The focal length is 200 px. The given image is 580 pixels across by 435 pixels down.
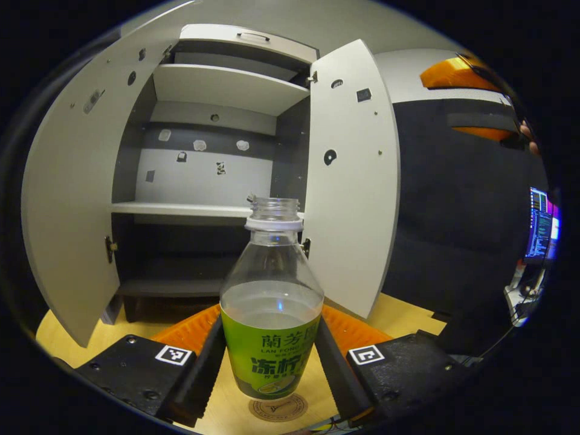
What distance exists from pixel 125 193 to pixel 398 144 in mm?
640

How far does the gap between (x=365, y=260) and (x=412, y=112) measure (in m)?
1.376

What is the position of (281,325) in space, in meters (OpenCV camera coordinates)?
(-0.003, 0.064, 0.086)

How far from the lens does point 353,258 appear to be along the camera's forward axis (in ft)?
1.126

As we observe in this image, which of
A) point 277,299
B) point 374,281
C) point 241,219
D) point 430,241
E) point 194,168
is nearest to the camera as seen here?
point 277,299

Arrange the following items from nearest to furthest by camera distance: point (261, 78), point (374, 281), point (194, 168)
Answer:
point (374, 281) → point (261, 78) → point (194, 168)

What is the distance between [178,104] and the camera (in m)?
0.501

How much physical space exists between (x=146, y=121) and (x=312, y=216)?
2.043 feet

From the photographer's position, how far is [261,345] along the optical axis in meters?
0.084

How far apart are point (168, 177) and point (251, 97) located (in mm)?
426

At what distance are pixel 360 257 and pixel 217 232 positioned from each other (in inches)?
19.08

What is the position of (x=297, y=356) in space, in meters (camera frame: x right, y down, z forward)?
(0.008, 0.099, 0.092)

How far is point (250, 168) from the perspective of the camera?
685 millimetres

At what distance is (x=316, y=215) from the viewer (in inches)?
17.83

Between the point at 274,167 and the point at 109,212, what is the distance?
576 mm

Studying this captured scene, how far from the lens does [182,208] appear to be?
1.102 ft

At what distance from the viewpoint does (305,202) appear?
1.621ft

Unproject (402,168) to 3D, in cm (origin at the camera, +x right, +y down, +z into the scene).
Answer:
(67.9, -33.0, 97.9)

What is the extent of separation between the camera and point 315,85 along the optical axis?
46.1 cm

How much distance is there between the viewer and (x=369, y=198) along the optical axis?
0.323 meters

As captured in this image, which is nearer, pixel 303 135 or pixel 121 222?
pixel 121 222

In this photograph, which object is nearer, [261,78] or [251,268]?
[251,268]

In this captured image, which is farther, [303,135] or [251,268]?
[303,135]
